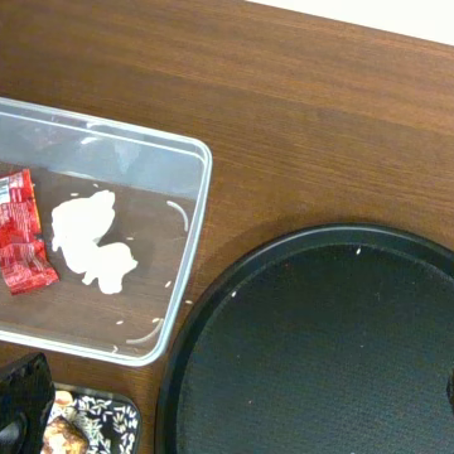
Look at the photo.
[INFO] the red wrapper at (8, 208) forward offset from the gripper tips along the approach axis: 29 centimeters
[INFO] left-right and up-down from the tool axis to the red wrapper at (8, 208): 24 centimeters to the left, 8 centimeters down
